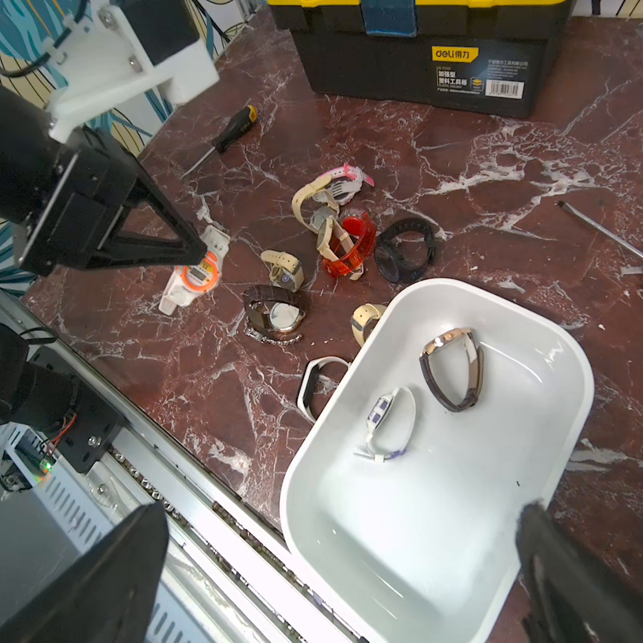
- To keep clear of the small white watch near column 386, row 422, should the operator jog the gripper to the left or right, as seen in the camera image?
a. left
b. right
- a. left
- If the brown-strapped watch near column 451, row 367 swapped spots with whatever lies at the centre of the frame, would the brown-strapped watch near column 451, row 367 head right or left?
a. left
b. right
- a. left
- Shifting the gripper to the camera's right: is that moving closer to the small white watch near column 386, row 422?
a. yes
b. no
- a. yes
